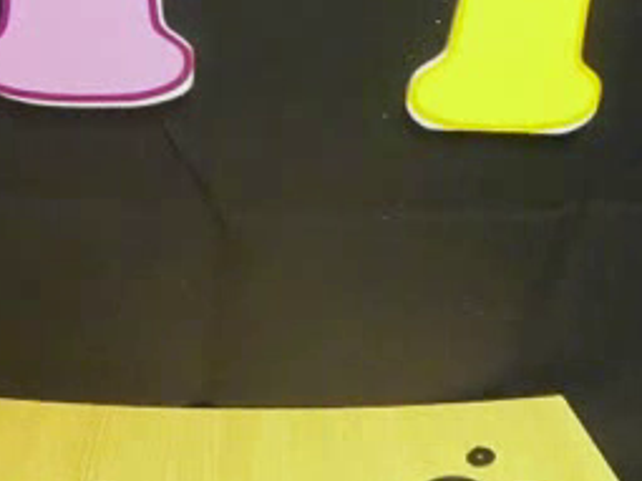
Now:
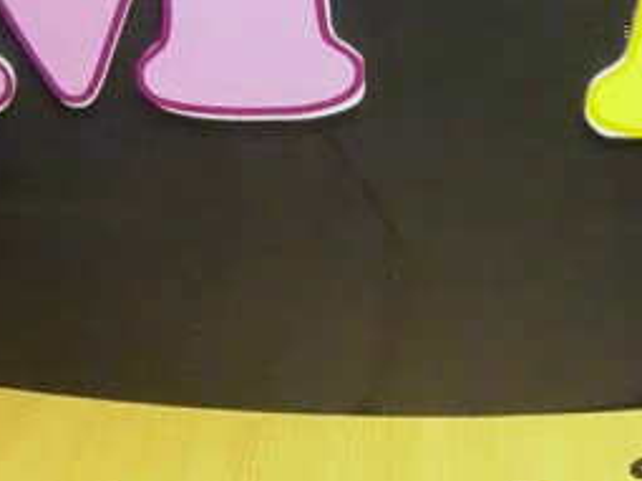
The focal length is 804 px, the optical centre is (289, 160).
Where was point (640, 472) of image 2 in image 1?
[477, 461]
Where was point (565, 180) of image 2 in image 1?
[389, 171]
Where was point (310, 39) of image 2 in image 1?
[143, 29]
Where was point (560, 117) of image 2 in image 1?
[383, 109]
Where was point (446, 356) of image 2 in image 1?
[276, 346]
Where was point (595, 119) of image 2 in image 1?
[417, 112]
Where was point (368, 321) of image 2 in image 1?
[198, 310]
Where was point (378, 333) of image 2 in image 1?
[208, 323]
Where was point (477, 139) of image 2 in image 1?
[300, 129]
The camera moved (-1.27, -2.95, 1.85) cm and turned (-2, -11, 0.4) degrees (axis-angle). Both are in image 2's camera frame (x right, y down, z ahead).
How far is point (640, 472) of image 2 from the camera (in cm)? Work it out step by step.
Same point in image 1: (477, 461)
Lens distortion: too large to triangulate
Depth by eye ≈ 57.9 cm
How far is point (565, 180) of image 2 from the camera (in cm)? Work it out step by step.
Same point in image 1: (389, 171)
Lens distortion: too large to triangulate
Depth by eye ≈ 55.9 cm
